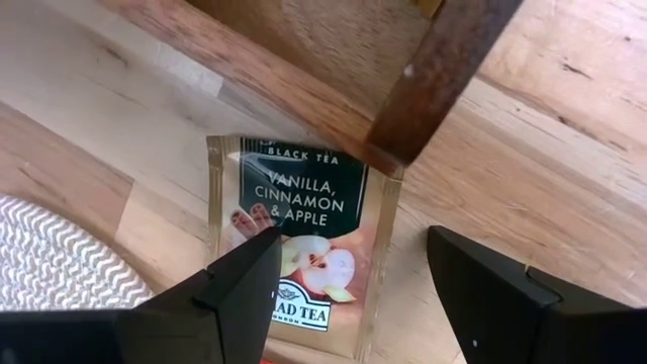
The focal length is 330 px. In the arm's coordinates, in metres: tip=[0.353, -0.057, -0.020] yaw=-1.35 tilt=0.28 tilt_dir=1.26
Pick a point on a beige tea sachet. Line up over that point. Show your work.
Beige tea sachet: at (302, 228)
Where the gripper would land: (361, 238)
Offset right in the picture ≈ -0.016 m
Offset up in the picture ≈ 0.007 m
Picture right, in the arm's axes = (cos(yaw), sin(yaw)) = (cos(-1.35), sin(-1.35)) = (0.219, -0.976)
Picture up, in the arm's axes = (-sin(yaw), cos(yaw)) = (0.976, 0.219)
Move = offset right × picture right + offset up × picture up = -0.016 × (0.219, -0.976) + 0.007 × (0.976, 0.219) = (0.003, 0.017) m
Goal = tip + move = (0.353, -0.057) + (0.003, 0.017) = (0.356, -0.040) m
Length of the move = √(0.003² + 0.017²) = 0.017 m
Lined up to begin with (within 0.02 m)? 0.017 < 0.02, so yes
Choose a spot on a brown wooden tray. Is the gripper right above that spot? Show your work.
Brown wooden tray: at (302, 82)
Where the gripper would land: (361, 238)
Offset right in the picture ≈ -0.016 m
Offset up in the picture ≈ 0.049 m
Picture right, in the arm's axes = (cos(yaw), sin(yaw)) = (cos(-1.35), sin(-1.35)) = (0.219, -0.976)
Picture up, in the arm's axes = (-sin(yaw), cos(yaw)) = (0.976, 0.219)
Move = offset right × picture right + offset up × picture up = -0.016 × (0.219, -0.976) + 0.049 × (0.976, 0.219) = (0.044, 0.026) m
Goal = tip + move = (0.353, -0.057) + (0.044, 0.026) = (0.397, -0.031) m
Length of the move = √(0.044² + 0.026²) = 0.051 m
Lined up (within 0.02 m)? 0.051 ≥ 0.02, so no
